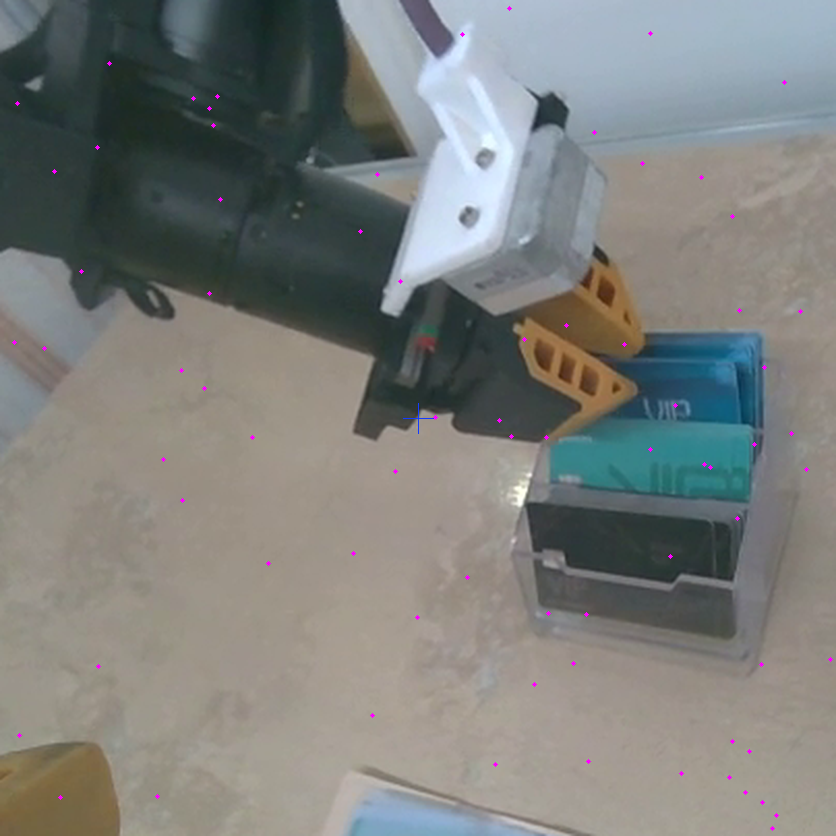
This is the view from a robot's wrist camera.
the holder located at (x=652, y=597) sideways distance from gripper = right by 2.1in
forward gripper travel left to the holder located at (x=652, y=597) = 8.4in
